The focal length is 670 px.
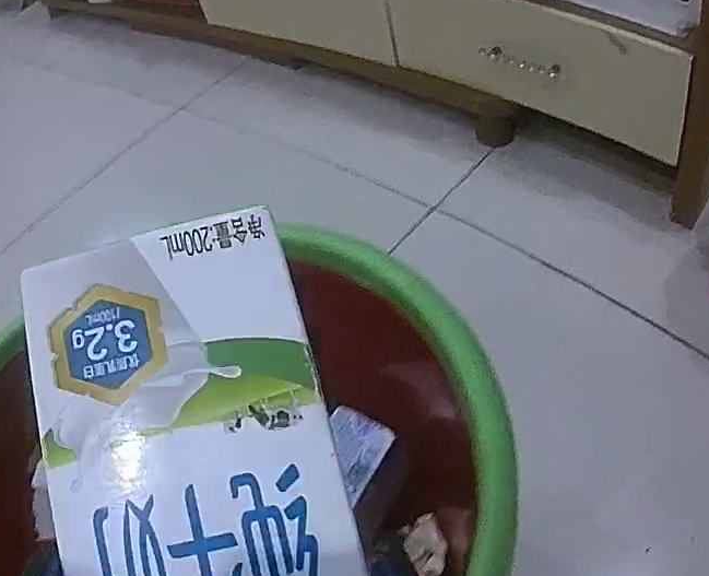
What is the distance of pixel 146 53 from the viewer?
4.873ft

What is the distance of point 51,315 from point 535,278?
81.2 centimetres

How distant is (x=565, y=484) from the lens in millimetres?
690

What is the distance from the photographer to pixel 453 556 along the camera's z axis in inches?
12.25

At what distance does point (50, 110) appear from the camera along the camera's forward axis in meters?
1.403

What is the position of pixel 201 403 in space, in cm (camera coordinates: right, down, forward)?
(-2.6, 2.0, 11.3)

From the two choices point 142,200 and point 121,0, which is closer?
point 142,200

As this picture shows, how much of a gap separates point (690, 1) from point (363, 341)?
726 millimetres

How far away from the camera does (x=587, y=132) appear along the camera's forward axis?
1049 millimetres

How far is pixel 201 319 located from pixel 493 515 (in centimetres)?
12.1

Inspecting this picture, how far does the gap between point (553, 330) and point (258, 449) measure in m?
0.756

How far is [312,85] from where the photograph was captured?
4.083 feet

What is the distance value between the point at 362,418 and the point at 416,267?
60.2 cm

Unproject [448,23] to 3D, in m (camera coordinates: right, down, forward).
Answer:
(0.152, -0.395, 0.948)

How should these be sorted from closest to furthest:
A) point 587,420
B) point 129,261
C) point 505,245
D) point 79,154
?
point 129,261, point 587,420, point 505,245, point 79,154

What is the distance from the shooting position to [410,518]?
0.338 m

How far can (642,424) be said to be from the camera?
71.9cm

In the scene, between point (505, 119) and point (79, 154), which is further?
point (79, 154)

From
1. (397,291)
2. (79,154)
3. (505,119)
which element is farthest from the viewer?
(79,154)

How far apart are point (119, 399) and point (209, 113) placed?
1211mm

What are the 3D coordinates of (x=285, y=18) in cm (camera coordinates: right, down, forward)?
(-10.6, -49.9, 116.6)

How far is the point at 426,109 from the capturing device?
114.0cm
